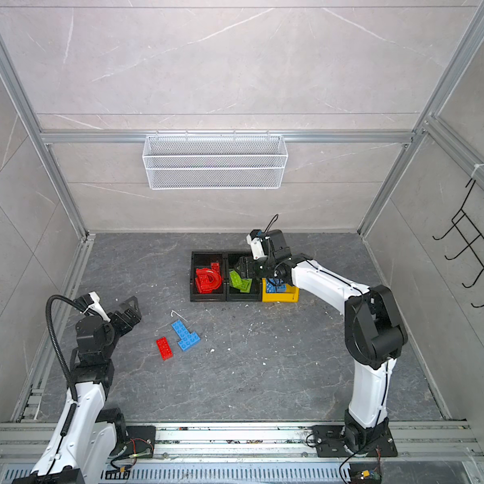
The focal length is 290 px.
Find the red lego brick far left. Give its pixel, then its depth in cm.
(165, 349), 89.4 cm
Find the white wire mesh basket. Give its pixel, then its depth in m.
(248, 164), 0.903 m
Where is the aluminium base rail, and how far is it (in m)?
(194, 446), 0.748 m
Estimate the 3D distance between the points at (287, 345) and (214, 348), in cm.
23.1
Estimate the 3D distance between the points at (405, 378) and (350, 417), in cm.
31.5
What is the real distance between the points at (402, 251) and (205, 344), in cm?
77.5
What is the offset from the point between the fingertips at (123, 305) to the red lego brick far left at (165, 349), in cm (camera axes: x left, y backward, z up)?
-11.4, -4.7, -14.2
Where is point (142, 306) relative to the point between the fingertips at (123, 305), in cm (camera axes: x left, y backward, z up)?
-2.0, -16.4, -3.1
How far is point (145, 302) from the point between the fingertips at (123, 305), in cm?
17.6
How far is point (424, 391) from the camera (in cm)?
83.8
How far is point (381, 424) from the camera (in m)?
0.641
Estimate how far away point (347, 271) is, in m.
1.111
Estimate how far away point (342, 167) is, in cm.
104.3
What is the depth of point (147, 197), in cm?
114.1
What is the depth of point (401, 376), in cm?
86.3
